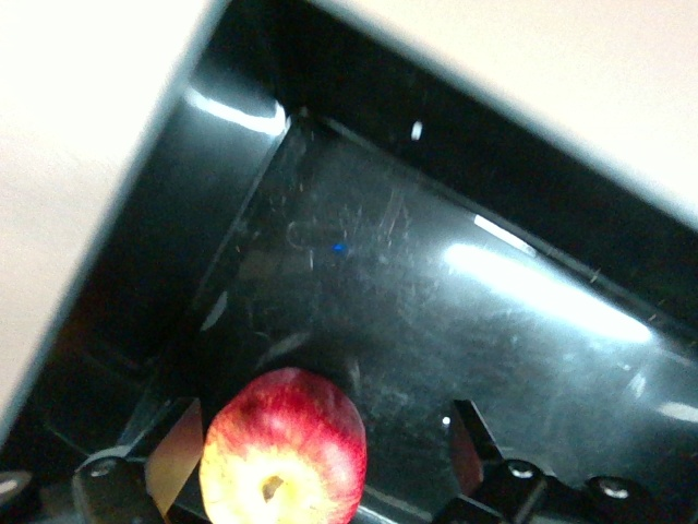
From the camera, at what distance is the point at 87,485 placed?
10.0 centimetres

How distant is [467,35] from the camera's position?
8.31 inches

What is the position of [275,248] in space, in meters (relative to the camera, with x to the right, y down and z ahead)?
(-0.040, -0.009, 0.217)

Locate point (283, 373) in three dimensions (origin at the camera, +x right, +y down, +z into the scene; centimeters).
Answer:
(-3.4, 5.2, 20.5)

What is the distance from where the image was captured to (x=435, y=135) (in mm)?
160

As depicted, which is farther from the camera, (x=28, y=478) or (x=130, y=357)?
(x=130, y=357)

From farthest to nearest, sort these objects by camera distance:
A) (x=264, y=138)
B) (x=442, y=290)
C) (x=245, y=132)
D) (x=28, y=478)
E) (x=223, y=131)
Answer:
1. (x=442, y=290)
2. (x=264, y=138)
3. (x=245, y=132)
4. (x=223, y=131)
5. (x=28, y=478)

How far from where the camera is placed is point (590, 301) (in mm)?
221

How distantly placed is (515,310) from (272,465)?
0.141 meters

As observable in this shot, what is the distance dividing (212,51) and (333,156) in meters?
0.099

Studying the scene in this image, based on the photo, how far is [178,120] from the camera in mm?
123

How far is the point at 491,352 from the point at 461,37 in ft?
0.530

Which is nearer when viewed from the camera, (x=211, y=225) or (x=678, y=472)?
(x=211, y=225)

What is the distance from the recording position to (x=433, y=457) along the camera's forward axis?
0.227 meters

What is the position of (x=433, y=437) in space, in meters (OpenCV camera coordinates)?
(0.043, 0.091, 0.226)

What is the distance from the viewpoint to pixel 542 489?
10.0 cm

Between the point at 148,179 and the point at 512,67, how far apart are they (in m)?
0.182

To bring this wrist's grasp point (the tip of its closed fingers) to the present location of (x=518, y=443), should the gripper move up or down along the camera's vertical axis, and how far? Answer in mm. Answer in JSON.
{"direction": "down", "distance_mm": 33}

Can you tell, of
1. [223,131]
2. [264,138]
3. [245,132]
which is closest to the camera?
[223,131]

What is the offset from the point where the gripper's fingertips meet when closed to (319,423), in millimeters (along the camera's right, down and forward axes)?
(-3, 0, 4)

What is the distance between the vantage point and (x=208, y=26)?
113 millimetres

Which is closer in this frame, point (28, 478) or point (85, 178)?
point (28, 478)

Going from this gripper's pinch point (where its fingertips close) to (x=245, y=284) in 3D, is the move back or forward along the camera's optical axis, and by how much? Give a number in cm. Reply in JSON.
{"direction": "forward", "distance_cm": 5.4}

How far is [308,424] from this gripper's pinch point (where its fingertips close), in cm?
0.7

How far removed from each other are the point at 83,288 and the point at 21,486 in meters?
0.052

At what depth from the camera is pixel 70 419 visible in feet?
0.527

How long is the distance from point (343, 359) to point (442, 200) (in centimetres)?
9.7
